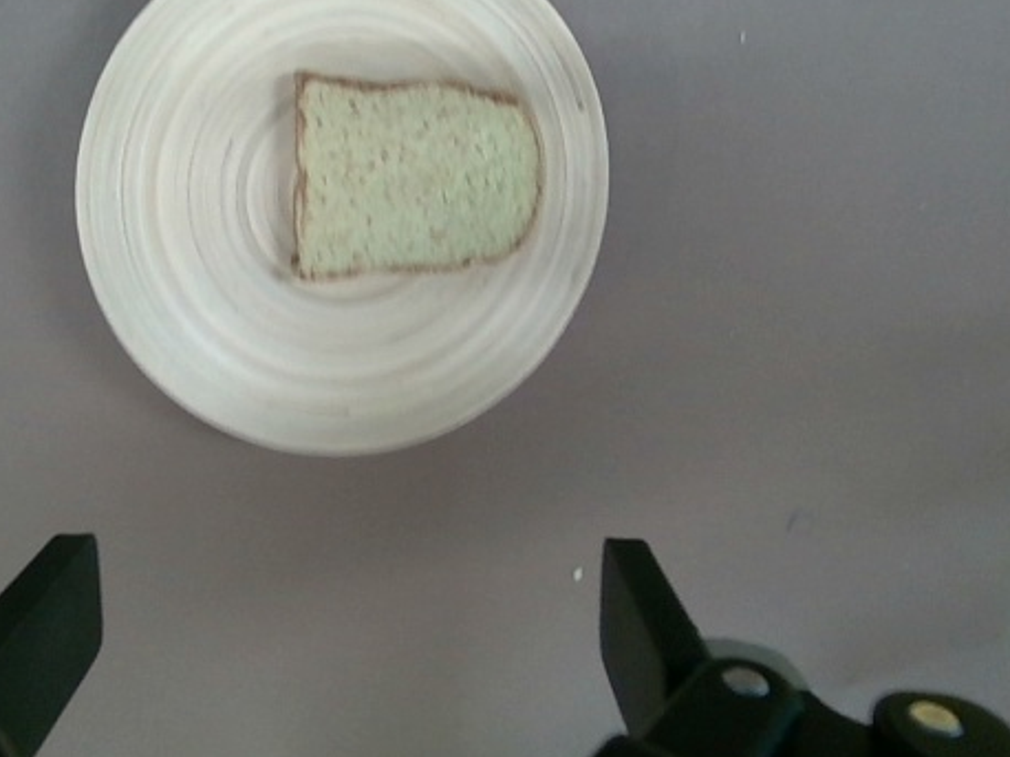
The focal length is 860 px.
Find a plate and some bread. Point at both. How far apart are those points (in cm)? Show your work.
Plate: pixel (364, 365), depth ≈ 52.4 cm
Bread: pixel (420, 173), depth ≈ 49.0 cm
Difference across the image ≈ 11.8 cm
Depth difference = 52.4 - 49.0 = 3.4 cm
Straight-line distance = √(difference across the image² + depth difference²) = √(11.8² + 3.4²) = 12.3 cm
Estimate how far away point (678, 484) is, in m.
0.63
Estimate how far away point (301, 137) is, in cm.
47.4
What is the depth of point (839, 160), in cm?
60.8
